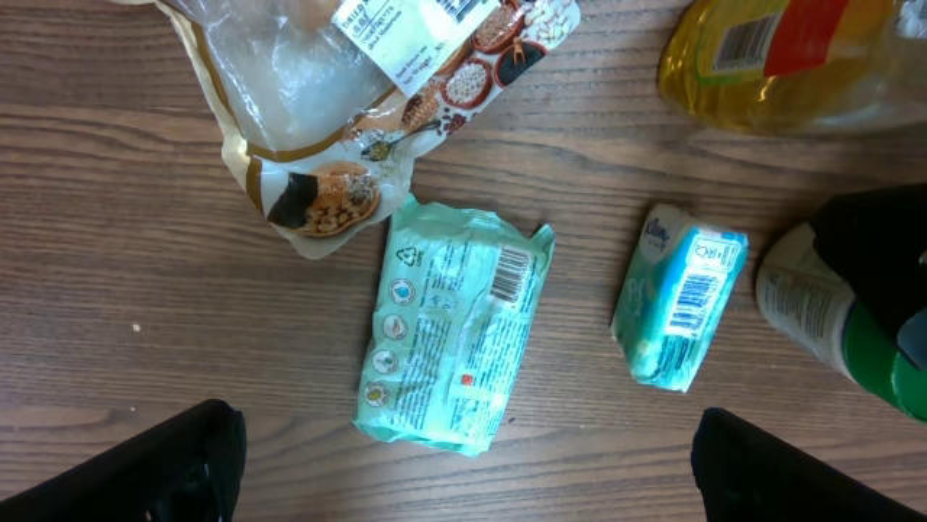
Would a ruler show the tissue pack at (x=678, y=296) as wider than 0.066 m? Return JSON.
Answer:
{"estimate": false}
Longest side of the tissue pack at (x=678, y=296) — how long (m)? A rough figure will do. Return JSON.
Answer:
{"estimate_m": 0.07}
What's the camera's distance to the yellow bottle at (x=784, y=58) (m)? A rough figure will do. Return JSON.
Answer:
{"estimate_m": 0.13}
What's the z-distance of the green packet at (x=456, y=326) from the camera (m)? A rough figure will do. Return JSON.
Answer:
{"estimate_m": 0.23}
